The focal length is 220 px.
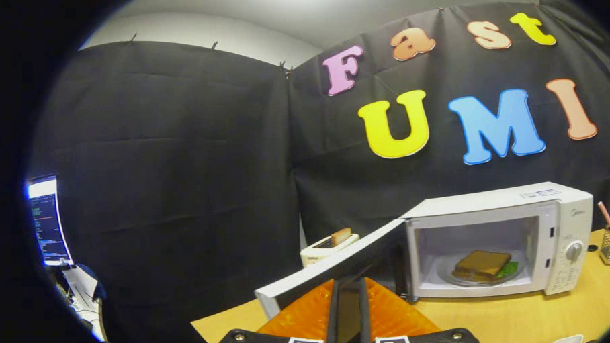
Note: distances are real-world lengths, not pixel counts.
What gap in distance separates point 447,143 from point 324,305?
80.1 centimetres

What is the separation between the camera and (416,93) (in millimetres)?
772

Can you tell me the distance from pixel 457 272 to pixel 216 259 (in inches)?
34.29

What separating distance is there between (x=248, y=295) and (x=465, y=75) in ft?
4.654

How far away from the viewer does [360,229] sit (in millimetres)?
928

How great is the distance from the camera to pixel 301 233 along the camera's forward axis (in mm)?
1151

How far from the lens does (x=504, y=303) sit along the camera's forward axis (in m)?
0.216

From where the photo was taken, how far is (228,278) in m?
0.811

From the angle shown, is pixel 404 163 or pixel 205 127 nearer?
pixel 404 163

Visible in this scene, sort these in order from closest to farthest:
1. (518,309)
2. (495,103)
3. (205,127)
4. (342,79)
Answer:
1. (518,309)
2. (495,103)
3. (205,127)
4. (342,79)

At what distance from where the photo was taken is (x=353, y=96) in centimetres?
98.9

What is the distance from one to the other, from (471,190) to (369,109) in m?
0.585

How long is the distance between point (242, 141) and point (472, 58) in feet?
3.634

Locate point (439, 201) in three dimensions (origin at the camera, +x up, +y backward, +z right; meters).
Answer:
(-0.085, -0.487, 0.345)

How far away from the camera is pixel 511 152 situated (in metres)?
0.502

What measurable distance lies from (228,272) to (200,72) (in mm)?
1089

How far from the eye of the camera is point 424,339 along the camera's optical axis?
4.8 cm

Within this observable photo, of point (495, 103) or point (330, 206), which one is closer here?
point (495, 103)

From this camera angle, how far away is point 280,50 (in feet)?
6.520

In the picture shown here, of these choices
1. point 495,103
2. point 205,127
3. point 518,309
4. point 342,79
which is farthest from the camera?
point 342,79

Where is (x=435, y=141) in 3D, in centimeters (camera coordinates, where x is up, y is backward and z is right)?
(14.3, -71.3, 47.8)

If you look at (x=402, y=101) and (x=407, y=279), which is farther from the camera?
(x=402, y=101)

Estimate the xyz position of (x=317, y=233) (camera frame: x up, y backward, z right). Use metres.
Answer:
(-0.369, -1.098, 0.057)
